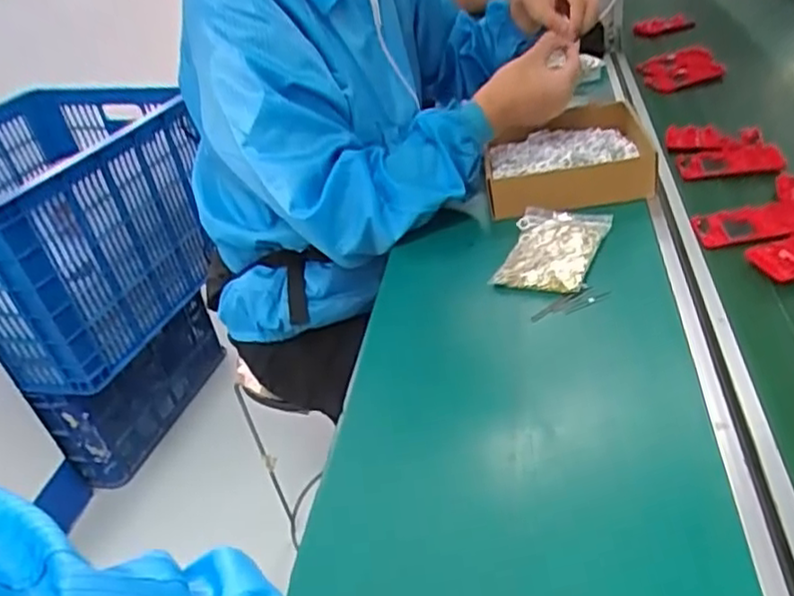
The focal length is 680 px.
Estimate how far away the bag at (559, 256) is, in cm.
73.3
